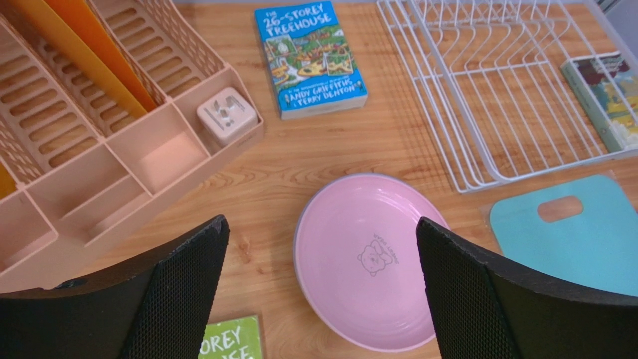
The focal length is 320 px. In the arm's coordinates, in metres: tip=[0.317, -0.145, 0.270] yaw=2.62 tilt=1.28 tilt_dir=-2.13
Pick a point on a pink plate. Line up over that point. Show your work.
Pink plate: at (357, 263)
Where the gripper would land: (297, 276)
Gap right in the picture ≈ 0.073 m
Gap up in the picture ≈ 0.021 m
Picture right, in the arm's axes = (cos(yaw), sin(yaw)) = (cos(2.62), sin(2.62)) = (-0.867, 0.498)
Picture up, in the arm's axes = (-sin(yaw), cos(yaw)) = (-0.498, -0.867)
Move = gap right * picture right + gap up * picture up = 0.073 * (-0.867, 0.498) + 0.021 * (-0.498, -0.867) = (-0.074, 0.018) m
Goal = tip + move = (0.317, -0.145) + (-0.074, 0.018) = (0.243, -0.127) m
Distance to move = sqrt((-0.074)^2 + 0.018^2) = 0.076 m
Lined up before the move (within 0.02 m)? 0.076 >= 0.02, so no
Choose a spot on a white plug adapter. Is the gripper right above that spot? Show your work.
White plug adapter: at (227, 113)
Where the gripper would land: (297, 276)
Gap right in the picture ≈ -0.092 m
Gap up in the picture ≈ 0.188 m
Picture right, in the arm's axes = (cos(yaw), sin(yaw)) = (cos(2.62), sin(2.62)) = (-0.867, 0.498)
Picture up, in the arm's axes = (-sin(yaw), cos(yaw)) = (-0.498, -0.867)
Move = gap right * picture right + gap up * picture up = -0.092 * (-0.867, 0.498) + 0.188 * (-0.498, -0.867) = (-0.014, -0.209) m
Goal = tip + move = (0.317, -0.145) + (-0.014, -0.209) = (0.303, -0.354) m
Distance to move = sqrt((-0.014)^2 + (-0.209)^2) = 0.209 m
Lined up (within 0.02 m)? 0.209 >= 0.02, so no
